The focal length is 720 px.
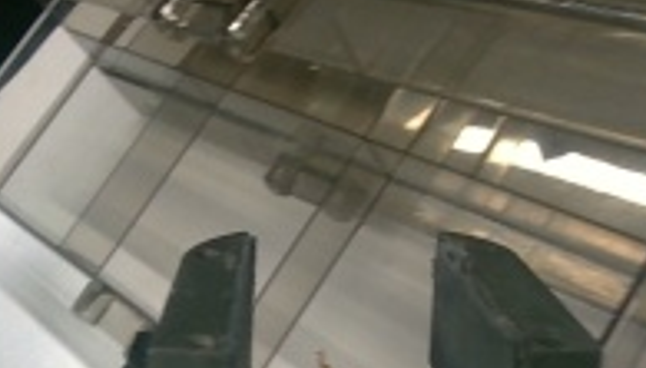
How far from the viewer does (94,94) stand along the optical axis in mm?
325

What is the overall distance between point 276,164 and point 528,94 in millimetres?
140

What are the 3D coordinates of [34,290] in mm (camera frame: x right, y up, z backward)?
(-113, -41, -273)

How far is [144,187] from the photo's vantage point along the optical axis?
0.917ft

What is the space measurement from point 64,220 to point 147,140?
4.8 cm

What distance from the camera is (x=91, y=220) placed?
0.283 metres

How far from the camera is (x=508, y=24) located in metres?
0.116

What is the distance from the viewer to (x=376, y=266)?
0.714 ft

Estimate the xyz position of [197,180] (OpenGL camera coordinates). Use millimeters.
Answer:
(-48, 1, -270)

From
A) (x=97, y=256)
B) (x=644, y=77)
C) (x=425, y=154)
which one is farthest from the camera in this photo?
(x=97, y=256)

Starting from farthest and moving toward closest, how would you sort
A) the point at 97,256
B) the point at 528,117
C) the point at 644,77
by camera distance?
1. the point at 97,256
2. the point at 528,117
3. the point at 644,77

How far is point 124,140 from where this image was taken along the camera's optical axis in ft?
0.979

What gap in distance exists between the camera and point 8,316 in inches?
10.64

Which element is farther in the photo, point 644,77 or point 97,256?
point 97,256

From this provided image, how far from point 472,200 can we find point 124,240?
132 mm

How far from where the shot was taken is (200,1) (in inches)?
6.97

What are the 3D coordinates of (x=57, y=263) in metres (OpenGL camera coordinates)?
(-0.105, -0.031, -0.278)

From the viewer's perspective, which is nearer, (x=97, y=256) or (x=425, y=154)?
(x=425, y=154)

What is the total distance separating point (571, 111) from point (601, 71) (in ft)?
0.047

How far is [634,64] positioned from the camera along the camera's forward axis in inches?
4.14

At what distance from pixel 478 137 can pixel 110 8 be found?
0.119 meters

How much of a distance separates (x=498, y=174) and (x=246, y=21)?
9.3cm

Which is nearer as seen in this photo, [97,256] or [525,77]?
[525,77]
